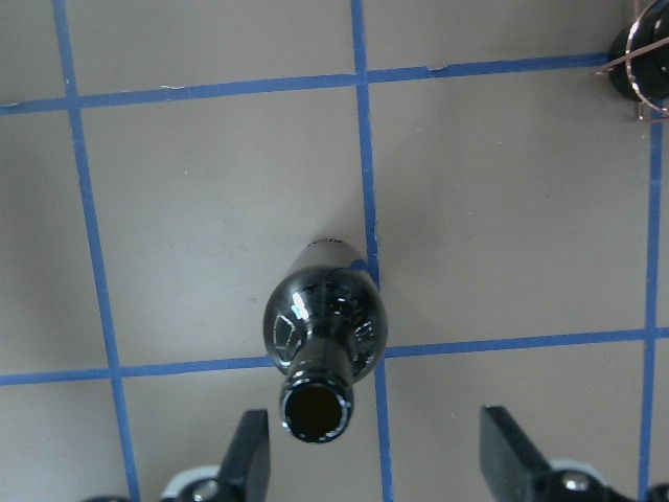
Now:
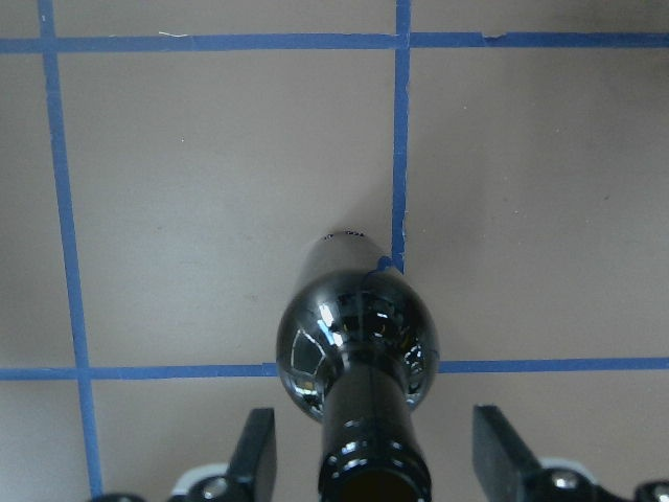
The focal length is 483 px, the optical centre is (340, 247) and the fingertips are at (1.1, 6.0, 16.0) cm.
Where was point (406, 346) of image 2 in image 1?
[358, 323]
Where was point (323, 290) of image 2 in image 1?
[296, 282]
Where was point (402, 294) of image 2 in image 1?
[358, 283]
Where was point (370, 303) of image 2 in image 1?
[332, 291]
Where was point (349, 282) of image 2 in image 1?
[317, 276]
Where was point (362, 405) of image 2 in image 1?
[313, 356]
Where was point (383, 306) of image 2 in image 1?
[342, 293]
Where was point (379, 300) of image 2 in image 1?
[340, 289]
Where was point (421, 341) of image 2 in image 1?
[372, 319]
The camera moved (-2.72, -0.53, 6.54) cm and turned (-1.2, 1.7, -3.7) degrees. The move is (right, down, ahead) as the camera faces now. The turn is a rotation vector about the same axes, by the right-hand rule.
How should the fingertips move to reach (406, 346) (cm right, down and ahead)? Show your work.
Same point in image 1: (358, 323)
Lens distortion: small
With the camera's turn undone = (358, 323) rotated by (1.2, -1.7, 3.7) degrees = (339, 313)
Shift in x = 339 − 406 = -67 px
Pixels from centre = 339 − 340 = -1 px
Depth = (focal length × move right − pixels from centre × move ahead) ÷ shift = (483 × (-2.72) − (-1) × 6.54) ÷ (-67) = (-1313.76 − (-6.54)) ÷ (-67) = -1307.22 ÷ (-67) = 19.5 cm
Right of the camera = (x − centre x) × depth ÷ focal length = (406 − 340) × 19.5 ÷ 483 = 2.7 cm
Down from the camera = (y − centre y) × depth ÷ focal length = (346 − 247) × 19.5 ÷ 483 = 4.0 cm
From the fingertips = (right, down, depth) − fingertips = (2.7, 4.0, 19.5) − (1.1, 6.0, 16.0) = (1.6, -2.0, 3.5) cm
Would the fingertips close on that exact spot? no
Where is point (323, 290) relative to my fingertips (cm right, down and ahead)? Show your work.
Same point in image 1: (296, 282)
Lens distortion: small
With the camera's turn undone = (296, 282) rotated by (1.2, -1.7, 3.7) degrees = (280, 269)
Shift in x = 280 − 323 = -43 px
Pixels from centre = 280 − 340 = -60 px
Depth = (focal length × move right − pixels from centre × move ahead) ÷ shift = (483 × (-2.72) − (-60) × 6.54) ÷ (-43) = (-1313.76 − (-392.4)) ÷ (-43) = -921.36 ÷ (-43) = 21.4 cm
Right of the camera = (x − centre x) × depth ÷ focal length = (323 − 340) × 21.4 ÷ 483 = -0.8 cm
Down from the camera = (y − centre y) × depth ÷ focal length = (290 − 247) × 21.4 ÷ 483 = 1.9 cm
From the fingertips = (right, down, depth) − fingertips = (-0.8, 1.9, 21.4) − (1.1, 6.0, 16.0) = (-1.9, -4.1, 5.4) cm
Would the fingertips close on that exact spot? no
